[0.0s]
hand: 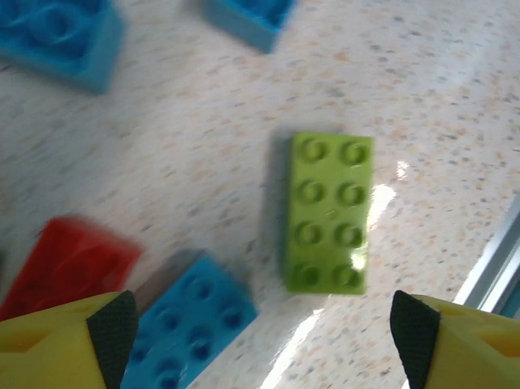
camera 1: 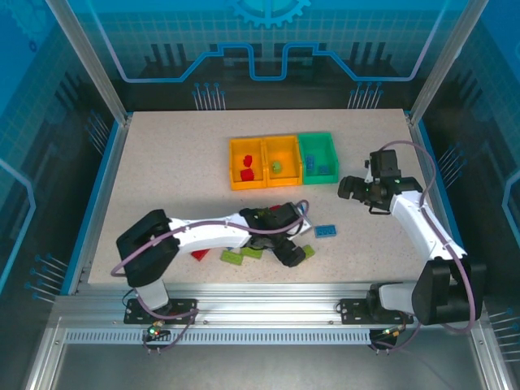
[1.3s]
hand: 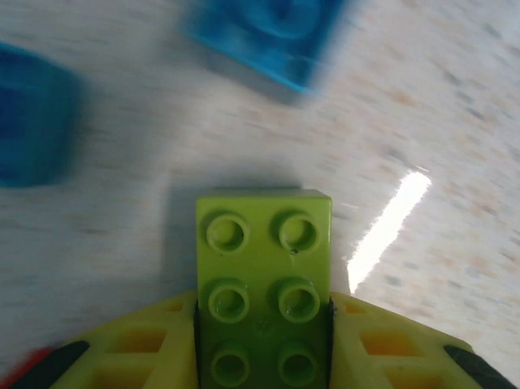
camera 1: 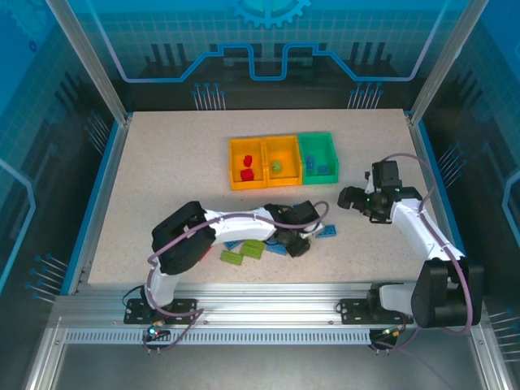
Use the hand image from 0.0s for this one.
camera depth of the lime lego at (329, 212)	12.4 cm
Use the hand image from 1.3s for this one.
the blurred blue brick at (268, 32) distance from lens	8.5 cm
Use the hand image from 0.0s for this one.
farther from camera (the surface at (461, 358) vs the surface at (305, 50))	The surface at (305, 50)
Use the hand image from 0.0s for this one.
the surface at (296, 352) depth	14.1 cm
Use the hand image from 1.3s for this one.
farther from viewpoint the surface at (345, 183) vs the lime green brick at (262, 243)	The surface at (345, 183)
